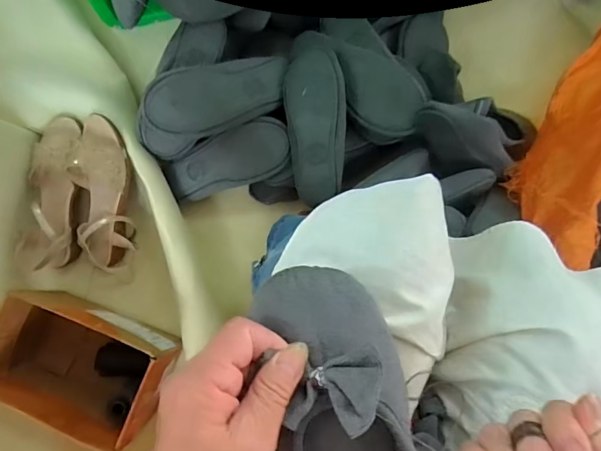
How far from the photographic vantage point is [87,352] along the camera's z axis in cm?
73.7

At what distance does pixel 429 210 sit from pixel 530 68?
2.515 feet

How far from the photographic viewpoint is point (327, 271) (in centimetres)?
27.3

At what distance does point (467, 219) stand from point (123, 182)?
0.53 m

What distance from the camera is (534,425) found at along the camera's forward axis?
246 mm

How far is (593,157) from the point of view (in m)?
0.63

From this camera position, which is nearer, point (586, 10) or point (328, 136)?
point (328, 136)

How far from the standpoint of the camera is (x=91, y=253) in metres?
0.72

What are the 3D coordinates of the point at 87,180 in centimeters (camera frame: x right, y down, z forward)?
(-34.6, -7.3, 71.8)

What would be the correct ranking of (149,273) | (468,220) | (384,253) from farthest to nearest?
1. (149,273)
2. (468,220)
3. (384,253)

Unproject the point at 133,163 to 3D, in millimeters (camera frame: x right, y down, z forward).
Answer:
(-260, -97, 690)

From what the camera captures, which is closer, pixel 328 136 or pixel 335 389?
pixel 335 389

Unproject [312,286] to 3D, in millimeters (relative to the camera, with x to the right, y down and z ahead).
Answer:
(7, 37, 268)

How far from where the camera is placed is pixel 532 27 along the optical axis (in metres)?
0.92

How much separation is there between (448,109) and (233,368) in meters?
0.50

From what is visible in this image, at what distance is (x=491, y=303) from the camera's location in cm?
36.3

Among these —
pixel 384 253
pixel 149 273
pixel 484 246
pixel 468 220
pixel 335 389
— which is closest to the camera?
pixel 335 389

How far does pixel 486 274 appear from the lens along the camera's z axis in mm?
393

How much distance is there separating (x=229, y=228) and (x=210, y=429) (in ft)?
1.88

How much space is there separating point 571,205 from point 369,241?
0.43 meters

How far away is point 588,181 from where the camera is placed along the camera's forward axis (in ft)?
2.01

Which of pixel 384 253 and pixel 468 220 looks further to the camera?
pixel 468 220

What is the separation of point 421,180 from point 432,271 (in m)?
0.07
